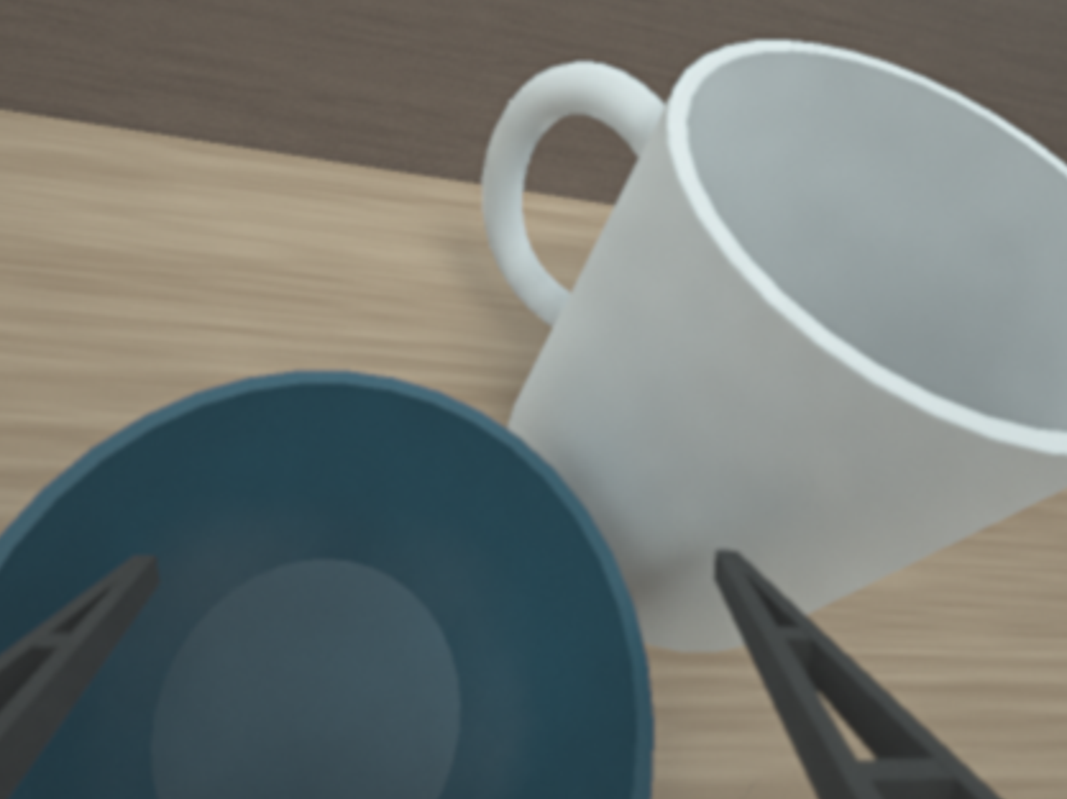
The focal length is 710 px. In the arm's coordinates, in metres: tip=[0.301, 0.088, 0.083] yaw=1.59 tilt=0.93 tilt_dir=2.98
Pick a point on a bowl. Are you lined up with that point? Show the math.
Bowl: pixel (316, 674)
Spot straight below the gripper: (404, 628)
Offset right in the picture ~ -0.016 m
Offset up in the picture ~ -0.009 m
Picture right, in the arm's axes = (cos(yaw), sin(yaw)) = (cos(1.59), sin(1.59)) = (-0.019, 1.000)
Picture up, in the arm's axes = (-sin(yaw), cos(yaw)) = (-1.000, -0.019)
Move = offset right * picture right + offset up * picture up = -0.016 * (-0.019, 1.000) + (-0.009) * (-1.000, -0.019) = (0.009, -0.016) m
New position = tip + move = (0.301, 0.088) + (0.009, -0.016) = (0.310, 0.072) m
Distance to move = sqrt(0.009**2 + (-0.016)**2) = 0.018 m
Lined up (within 0.02 m)? 0.018 < 0.02, so yes
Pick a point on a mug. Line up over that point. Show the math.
Mug: pixel (886, 265)
Spot straight below the gripper: (404, 628)
Offset right in the picture ~ 0.097 m
Offset up in the picture ~ 0.068 m
Picture right, in the arm's axes = (cos(yaw), sin(yaw)) = (cos(1.59), sin(1.59)) = (-0.019, 1.000)
Picture up, in the arm's axes = (-sin(yaw), cos(yaw)) = (-1.000, -0.019)
Move = offset right * picture right + offset up * picture up = 0.097 * (-0.019, 1.000) + 0.068 * (-1.000, -0.019) = (-0.070, 0.096) m
New position = tip + move = (0.301, 0.088) + (-0.070, 0.096) = (0.231, 0.184) m
Distance to move = sqrt((-0.070)**2 + 0.096**2) = 0.119 m
Lined up to begin with (within 0.02 m)? 0.119 >= 0.02, so no
